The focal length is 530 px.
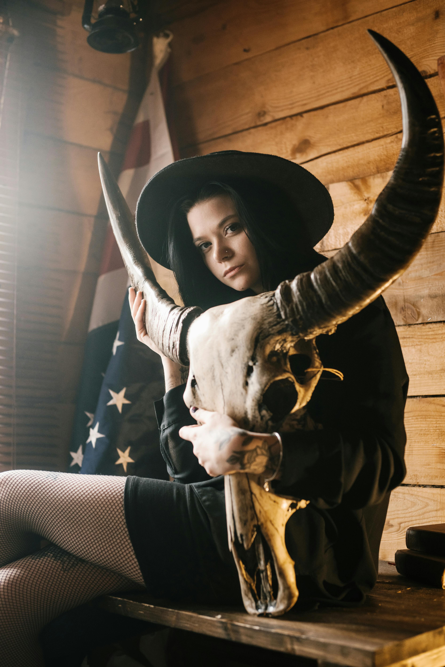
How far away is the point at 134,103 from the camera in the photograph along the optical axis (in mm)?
2238

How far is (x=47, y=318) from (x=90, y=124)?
0.80 metres

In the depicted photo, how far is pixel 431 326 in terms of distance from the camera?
1483mm

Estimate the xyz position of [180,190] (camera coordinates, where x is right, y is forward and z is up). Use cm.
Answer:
(-9, 119, 32)

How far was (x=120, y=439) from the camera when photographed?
1.74 meters

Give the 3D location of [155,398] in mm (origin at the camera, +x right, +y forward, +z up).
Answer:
(-226, 1798, -218)

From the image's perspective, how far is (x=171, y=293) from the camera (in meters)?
1.75

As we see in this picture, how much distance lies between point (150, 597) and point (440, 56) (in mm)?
1573

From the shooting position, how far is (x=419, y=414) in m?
1.48

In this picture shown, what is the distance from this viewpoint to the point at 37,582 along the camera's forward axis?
1.00 meters

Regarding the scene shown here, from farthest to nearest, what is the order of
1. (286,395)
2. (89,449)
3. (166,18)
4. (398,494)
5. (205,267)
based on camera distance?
(166,18) > (89,449) > (398,494) > (205,267) > (286,395)

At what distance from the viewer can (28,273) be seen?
6.24 feet

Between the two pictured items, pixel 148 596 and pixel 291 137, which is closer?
pixel 148 596

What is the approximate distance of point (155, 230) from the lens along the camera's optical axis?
1.26 m

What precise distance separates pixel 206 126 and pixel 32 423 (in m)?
1.28

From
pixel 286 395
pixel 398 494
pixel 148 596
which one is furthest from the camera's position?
pixel 398 494

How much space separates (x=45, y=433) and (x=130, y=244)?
99 centimetres

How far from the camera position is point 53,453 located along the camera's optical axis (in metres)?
1.88

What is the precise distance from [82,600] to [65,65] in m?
1.89

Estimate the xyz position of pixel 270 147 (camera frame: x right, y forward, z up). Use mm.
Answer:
(168, 1865, 651)

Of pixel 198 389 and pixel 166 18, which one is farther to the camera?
pixel 166 18

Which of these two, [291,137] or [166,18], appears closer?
[291,137]

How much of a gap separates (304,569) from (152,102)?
1.79 metres
